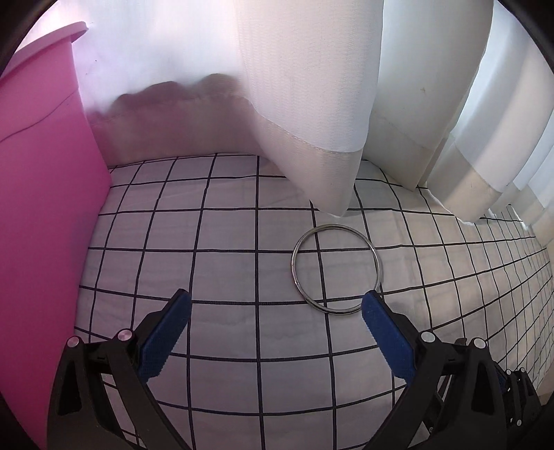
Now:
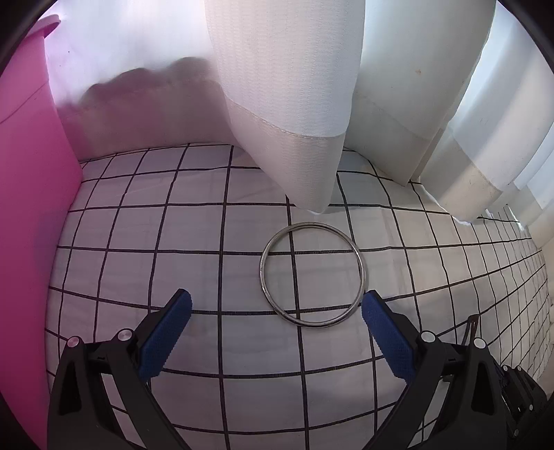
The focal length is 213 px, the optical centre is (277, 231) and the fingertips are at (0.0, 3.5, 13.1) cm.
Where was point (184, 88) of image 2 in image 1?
[213, 102]
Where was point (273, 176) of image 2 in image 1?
[298, 184]
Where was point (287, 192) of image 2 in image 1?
[311, 198]
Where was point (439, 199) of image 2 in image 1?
[444, 202]
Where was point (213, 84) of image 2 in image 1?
[241, 100]
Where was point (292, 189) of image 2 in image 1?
[316, 196]
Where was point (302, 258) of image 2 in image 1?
[326, 255]
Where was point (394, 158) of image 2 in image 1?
[403, 167]
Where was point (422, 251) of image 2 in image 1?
[430, 249]
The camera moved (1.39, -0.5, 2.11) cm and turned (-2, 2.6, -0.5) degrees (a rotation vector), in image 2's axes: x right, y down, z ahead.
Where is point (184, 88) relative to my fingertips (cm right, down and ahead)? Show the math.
Match in image 1: (213, 102)
Lens distortion: too large to triangulate
Estimated depth ~ 14.0 cm
Right of the camera ~ -8.1 cm
Down from the camera ~ -12.4 cm
From the fingertips = (right, down, depth) - fingertips = (-8.1, -12.4, 14.0) - (0.0, 3.5, 13.1) = (-8.1, -15.9, 0.9) cm
Would closing now pinch that exact spot? no
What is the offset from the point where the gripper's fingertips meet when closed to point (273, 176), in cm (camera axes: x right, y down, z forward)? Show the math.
Match in image 1: (298, 184)
Lens distortion: small
With the camera's turn undone = (298, 184) rotated by (2, -2.6, 0.5) degrees = (289, 176)
Disparity in x = 289 - 273 = 16 px
Pixels from centre = 289 - 277 = 12 px
Depth = (focal length * move right - pixels from centre * move ahead) / disparity = (213 * 1.39 - 12 * 2.11) / 16 = (296.07 - 25.32) / 16 = 270.75 / 16 = 16.9 cm
Right of the camera ~ -0.4 cm
Down from the camera ~ -4.5 cm
From the fingertips = (right, down, depth) - fingertips = (-0.4, -4.5, 16.9) - (0.0, 3.5, 13.1) = (-0.4, -8.0, 3.8) cm
Would closing now pinch that exact spot? no
